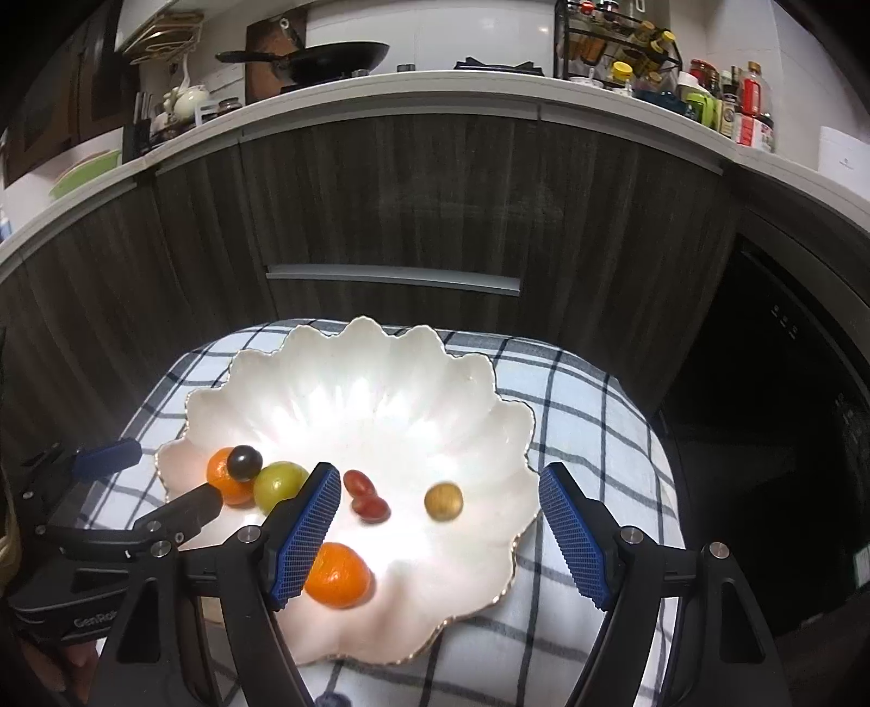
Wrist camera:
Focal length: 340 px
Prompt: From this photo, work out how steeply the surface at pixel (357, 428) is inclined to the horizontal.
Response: about 5°

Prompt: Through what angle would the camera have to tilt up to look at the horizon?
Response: about 39°

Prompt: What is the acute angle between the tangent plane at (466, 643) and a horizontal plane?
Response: about 0°

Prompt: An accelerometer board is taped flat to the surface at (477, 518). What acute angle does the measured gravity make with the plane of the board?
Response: about 45°

